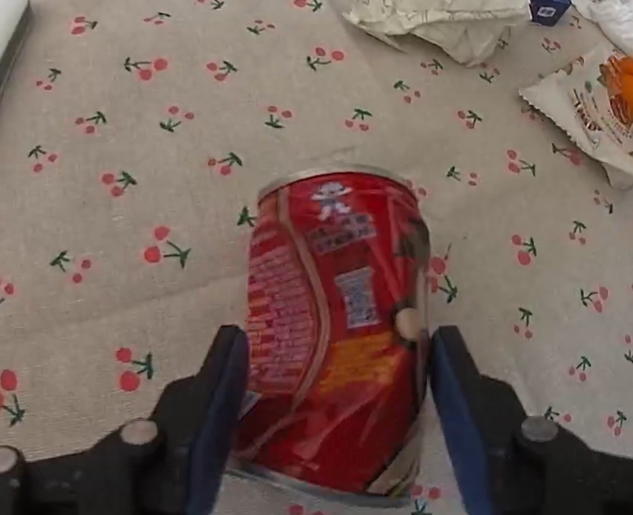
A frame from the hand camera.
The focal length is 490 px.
depth from camera for the spot at [64, 434]
Report lengths in centimetres. Round it. Say it as you would aloud.
Thirteen centimetres
How far away does the spot at [138, 285] sit from the point where this was shot in centimetres? Round it. Say it as you would aloud.
Fifteen centimetres
What's the camera's distance to the table at [217, 101] in centimetres? Round it. Say it as you would aloud.
Eighteen centimetres
